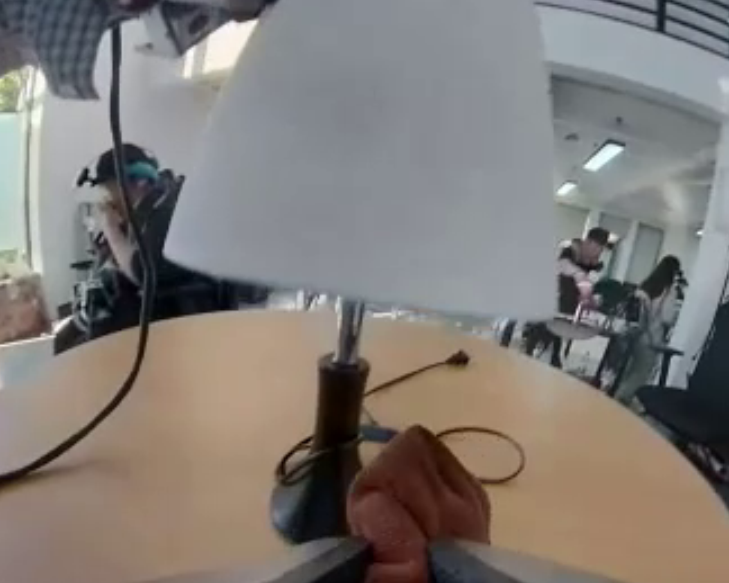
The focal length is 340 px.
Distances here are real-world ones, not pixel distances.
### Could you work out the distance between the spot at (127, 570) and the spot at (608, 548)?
38.5 centimeters.

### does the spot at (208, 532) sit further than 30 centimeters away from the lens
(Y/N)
N.

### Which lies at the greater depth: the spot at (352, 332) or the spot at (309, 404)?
The spot at (309, 404).

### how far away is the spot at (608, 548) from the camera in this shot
19.1 centimeters.

